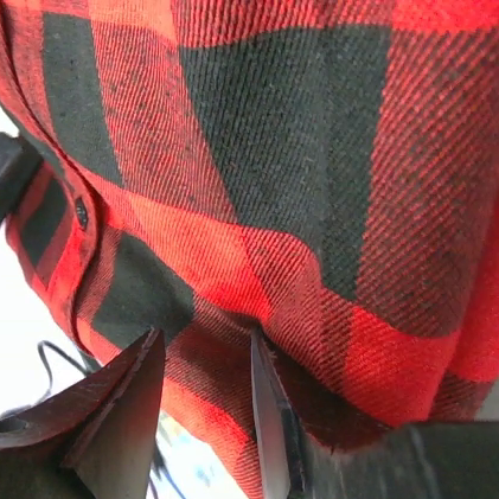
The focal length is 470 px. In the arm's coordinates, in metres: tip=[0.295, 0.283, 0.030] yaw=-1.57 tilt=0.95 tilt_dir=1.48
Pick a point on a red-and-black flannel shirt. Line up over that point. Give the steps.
Red-and-black flannel shirt: at (354, 178)
Where the gripper would land: (207, 339)
Gap right in the picture ≈ 0.036 m
Gap up in the picture ≈ 0.076 m
Picture right, in the arm's axes = (cos(yaw), sin(yaw)) = (cos(-1.57), sin(-1.57)) = (0.001, -1.000)
Picture up, in the arm's axes = (-sin(yaw), cos(yaw)) = (1.000, 0.001)
Move = gap right × picture right + gap up × picture up = 0.036 × (0.001, -1.000) + 0.076 × (1.000, 0.001) = (0.076, -0.036) m
Goal = tip + move = (0.295, 0.283) + (0.076, -0.036) = (0.371, 0.247) m
Distance to move = √(0.076² + (-0.036)²) = 0.084 m
Lined up before the move (within 0.02 m)? 0.084 ≥ 0.02, so no
